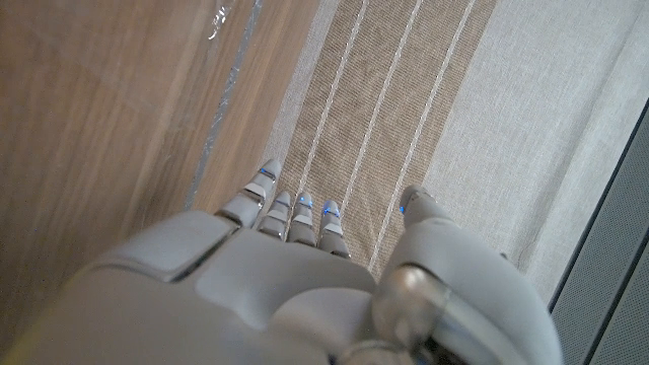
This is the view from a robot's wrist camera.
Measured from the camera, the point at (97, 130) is 4.9 in away.
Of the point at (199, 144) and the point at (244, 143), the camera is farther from the point at (244, 143).
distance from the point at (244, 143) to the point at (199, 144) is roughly 5.5 in
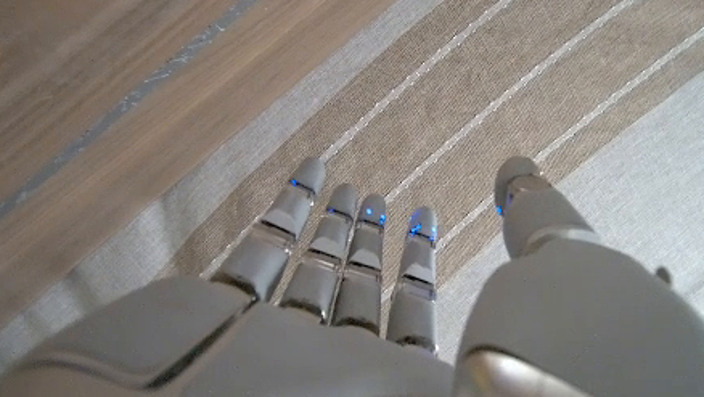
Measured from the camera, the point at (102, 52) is 9.2 in away.
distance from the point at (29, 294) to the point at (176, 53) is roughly 17.6 in
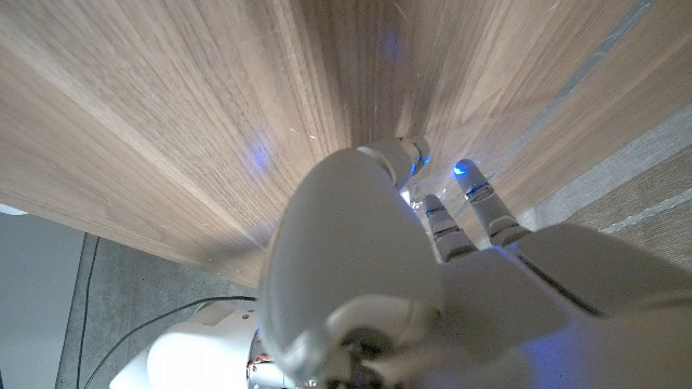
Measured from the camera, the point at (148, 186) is 7.2 in away.
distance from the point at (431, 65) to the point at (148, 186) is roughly 8.7 in
